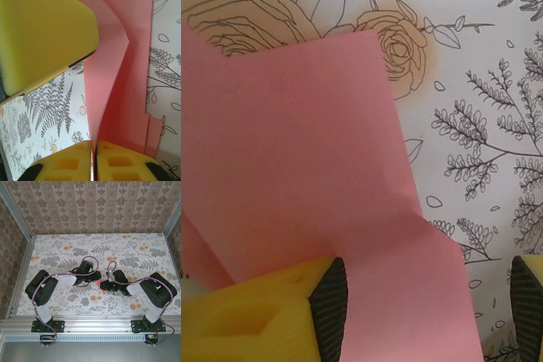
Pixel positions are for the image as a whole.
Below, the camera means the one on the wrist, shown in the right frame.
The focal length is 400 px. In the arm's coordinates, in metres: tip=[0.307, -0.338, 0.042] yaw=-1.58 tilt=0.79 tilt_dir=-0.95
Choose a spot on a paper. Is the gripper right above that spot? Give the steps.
Paper: pixel (274, 157)
Going straight down, the gripper lands at: (384, 252)
Error right in the picture ≈ -0.028 m
Error up in the picture ≈ 0.028 m
Picture right, in the arm's axes = (cos(yaw), sin(yaw)) = (cos(-1.58), sin(-1.58)) = (-0.009, -1.000)
Picture up, in the arm's axes = (-sin(yaw), cos(yaw)) = (1.000, -0.009)
Move = error right × picture right + error up × picture up = -0.028 × (-0.009, -1.000) + 0.028 × (1.000, -0.009) = (0.028, 0.028) m
Target = tip + move = (0.307, -0.338) + (0.028, 0.028) = (0.335, -0.310) m
Distance to move = √(0.028² + 0.028²) = 0.040 m
Lined up (within 0.02 m)? 0.040 ≥ 0.02, so no
